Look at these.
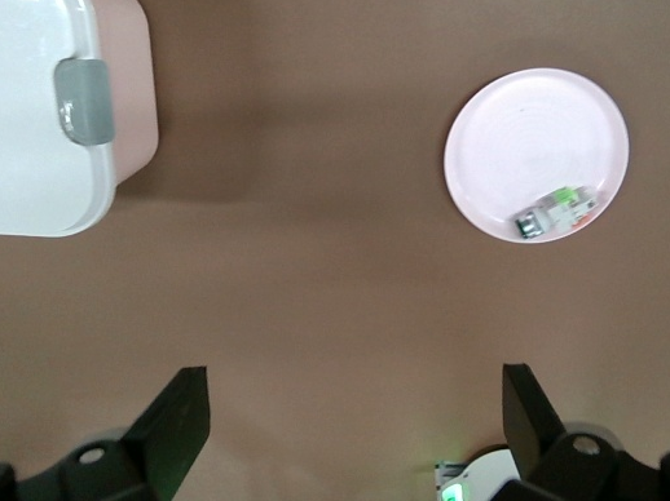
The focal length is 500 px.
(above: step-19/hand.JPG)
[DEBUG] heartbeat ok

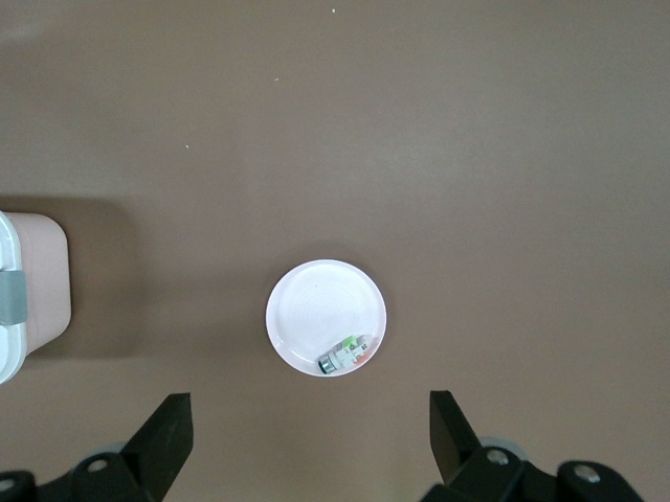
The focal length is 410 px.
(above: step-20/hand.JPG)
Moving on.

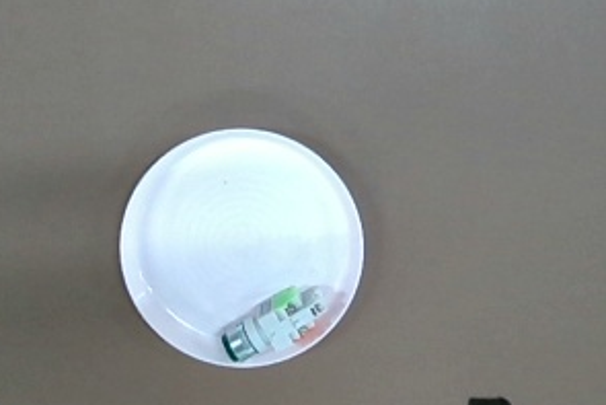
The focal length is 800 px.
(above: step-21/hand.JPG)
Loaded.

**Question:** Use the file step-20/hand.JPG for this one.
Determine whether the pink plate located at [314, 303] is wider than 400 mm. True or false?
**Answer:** false

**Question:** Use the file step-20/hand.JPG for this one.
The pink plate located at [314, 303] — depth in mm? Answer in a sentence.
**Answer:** The camera is separated from the pink plate located at [314, 303] by 632 mm.

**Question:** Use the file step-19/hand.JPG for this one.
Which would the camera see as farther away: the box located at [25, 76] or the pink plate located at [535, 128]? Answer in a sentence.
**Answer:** Comparing the box located at [25, 76] with the pink plate located at [535, 128], the object at greater depth is the pink plate.

